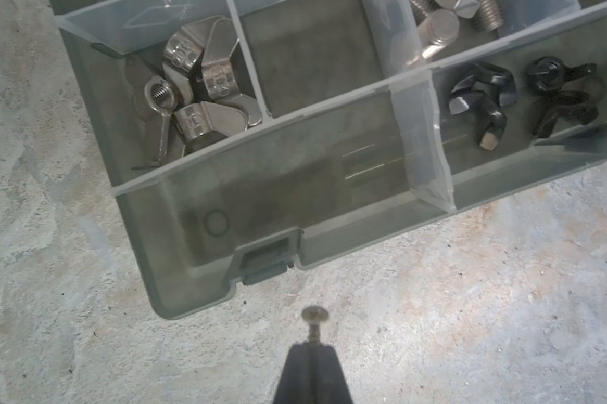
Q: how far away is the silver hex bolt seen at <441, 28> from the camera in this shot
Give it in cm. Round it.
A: 16
